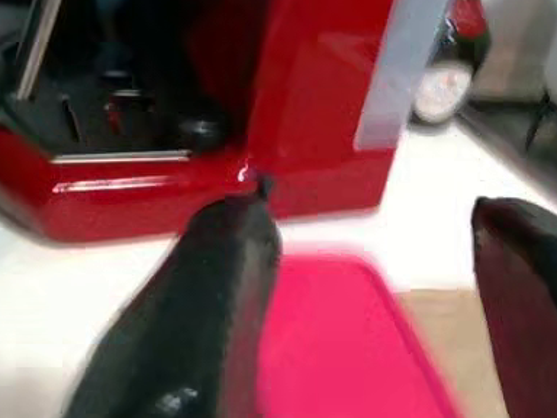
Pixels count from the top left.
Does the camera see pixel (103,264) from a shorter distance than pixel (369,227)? Yes
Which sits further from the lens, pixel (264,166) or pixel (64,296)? pixel (264,166)
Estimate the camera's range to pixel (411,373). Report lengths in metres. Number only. 0.196
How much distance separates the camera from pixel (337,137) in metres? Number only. 0.342
